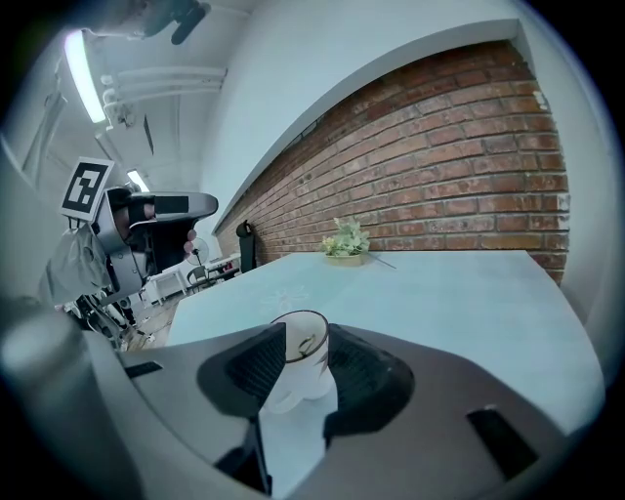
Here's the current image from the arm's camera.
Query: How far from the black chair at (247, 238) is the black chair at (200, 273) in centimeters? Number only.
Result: 235.9
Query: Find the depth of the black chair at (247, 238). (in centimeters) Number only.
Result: 149.5
